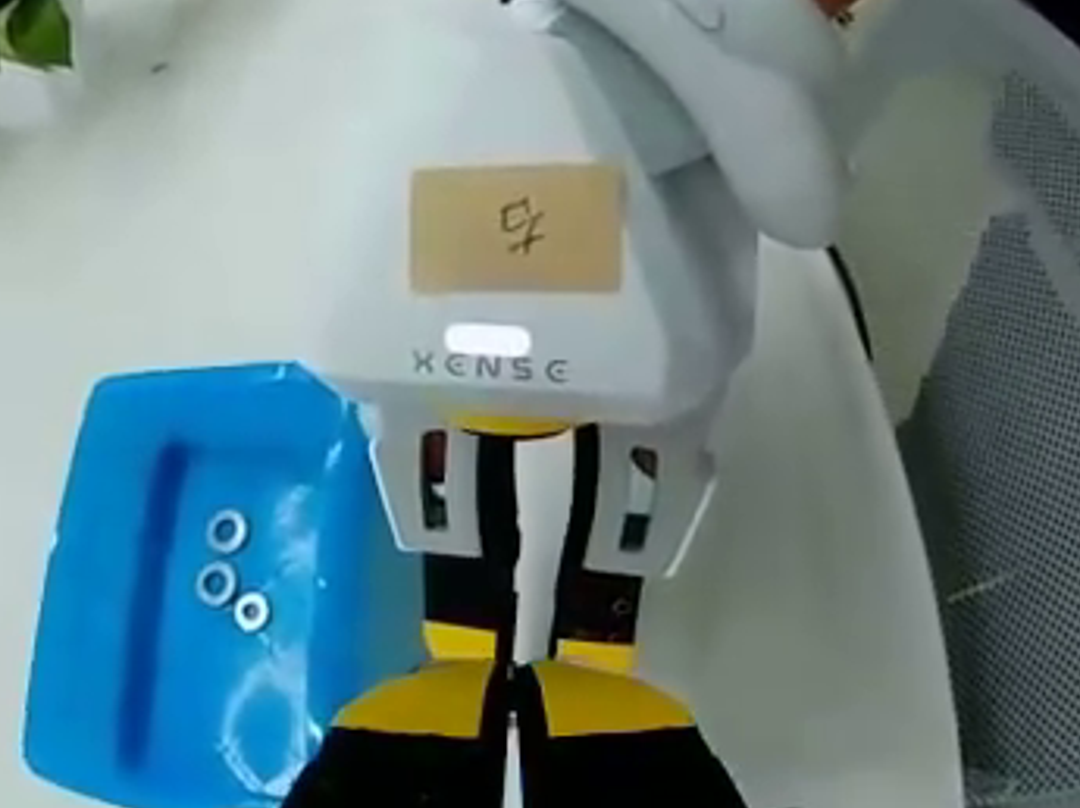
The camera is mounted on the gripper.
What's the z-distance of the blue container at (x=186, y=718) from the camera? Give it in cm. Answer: Depth: 21.2 centimetres.
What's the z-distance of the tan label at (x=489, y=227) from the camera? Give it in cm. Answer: Depth: 7.8 centimetres.
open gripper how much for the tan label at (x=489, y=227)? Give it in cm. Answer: I'd say 1.5 centimetres.
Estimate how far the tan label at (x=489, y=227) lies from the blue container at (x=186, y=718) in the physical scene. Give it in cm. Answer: Close to 24.1 centimetres.
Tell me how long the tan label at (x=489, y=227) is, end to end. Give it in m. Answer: around 0.025 metres
